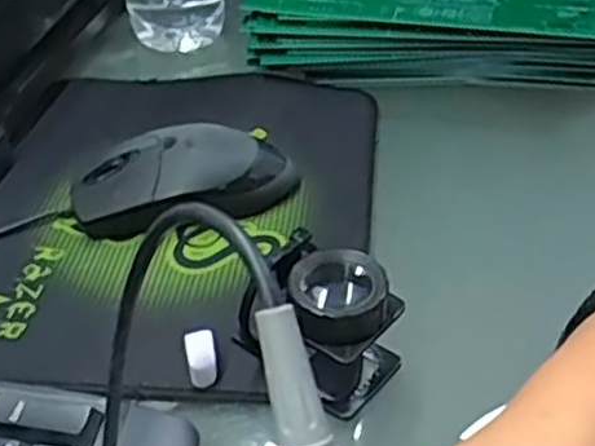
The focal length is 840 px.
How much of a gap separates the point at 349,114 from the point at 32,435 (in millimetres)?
277

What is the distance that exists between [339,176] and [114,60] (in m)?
0.200

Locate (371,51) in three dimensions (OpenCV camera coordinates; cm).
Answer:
(4.6, -10.5, 51.6)

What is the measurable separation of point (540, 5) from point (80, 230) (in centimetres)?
30.2

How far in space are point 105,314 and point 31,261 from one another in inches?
2.24

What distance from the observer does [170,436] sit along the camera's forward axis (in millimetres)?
320

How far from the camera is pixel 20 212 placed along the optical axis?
1.461 feet

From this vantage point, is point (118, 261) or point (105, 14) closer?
point (118, 261)

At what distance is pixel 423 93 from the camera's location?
1.730 ft

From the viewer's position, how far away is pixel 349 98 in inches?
20.37

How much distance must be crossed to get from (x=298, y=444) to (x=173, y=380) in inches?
8.87

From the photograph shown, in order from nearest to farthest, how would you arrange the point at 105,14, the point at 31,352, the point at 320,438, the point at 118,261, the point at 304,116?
1. the point at 320,438
2. the point at 31,352
3. the point at 118,261
4. the point at 304,116
5. the point at 105,14

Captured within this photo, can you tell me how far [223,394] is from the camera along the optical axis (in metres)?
0.345

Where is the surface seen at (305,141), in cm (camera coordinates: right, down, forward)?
(0.5, -4.7, 48.4)

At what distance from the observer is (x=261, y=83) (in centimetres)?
52.3

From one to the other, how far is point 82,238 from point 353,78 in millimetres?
200

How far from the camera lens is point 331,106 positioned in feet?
1.667

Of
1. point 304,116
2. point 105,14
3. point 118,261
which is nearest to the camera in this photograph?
point 118,261

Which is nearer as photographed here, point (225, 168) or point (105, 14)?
point (225, 168)

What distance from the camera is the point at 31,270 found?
1.344ft

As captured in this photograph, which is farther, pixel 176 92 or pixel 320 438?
pixel 176 92

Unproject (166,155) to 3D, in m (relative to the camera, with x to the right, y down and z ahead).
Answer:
(-0.065, -0.033, 0.422)

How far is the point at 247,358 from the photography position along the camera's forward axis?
35.4cm
